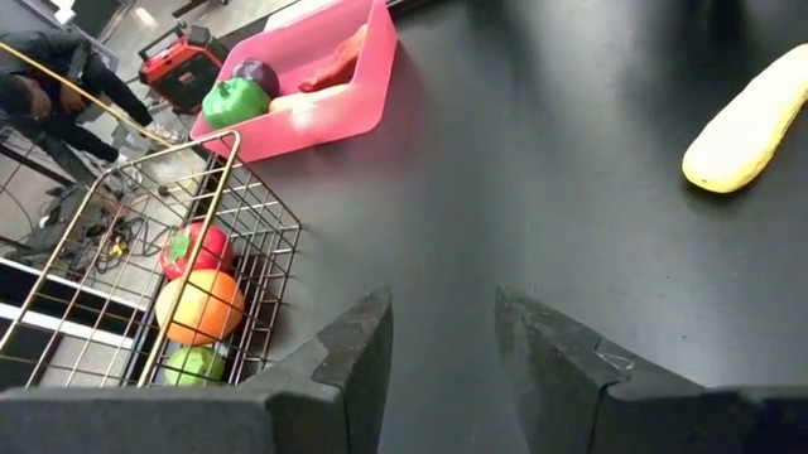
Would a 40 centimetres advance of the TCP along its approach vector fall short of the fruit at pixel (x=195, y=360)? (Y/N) N
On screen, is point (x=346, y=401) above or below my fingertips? Point (x=346, y=401) appears below the fingertips in the image.
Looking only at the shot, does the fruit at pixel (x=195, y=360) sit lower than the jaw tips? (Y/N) Y.
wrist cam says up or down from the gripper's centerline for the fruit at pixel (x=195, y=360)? In the gripper's camera frame, the direction toward the fruit at pixel (x=195, y=360) is down.
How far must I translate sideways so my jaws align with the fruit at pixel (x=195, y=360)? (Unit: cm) The arm's lateral step to align the jaws with the fruit at pixel (x=195, y=360) is 20.1 centimetres to the left.
